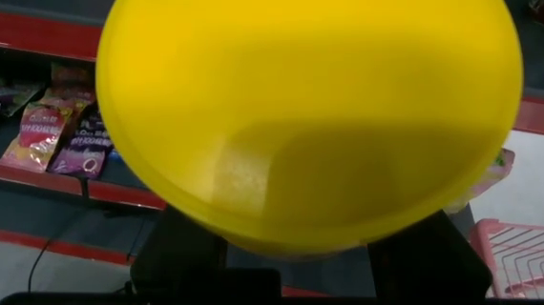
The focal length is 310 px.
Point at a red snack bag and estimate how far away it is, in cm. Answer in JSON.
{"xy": [29, 153], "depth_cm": 71.6}
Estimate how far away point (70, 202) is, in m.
1.041
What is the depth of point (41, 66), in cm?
87.1
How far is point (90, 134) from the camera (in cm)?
75.5
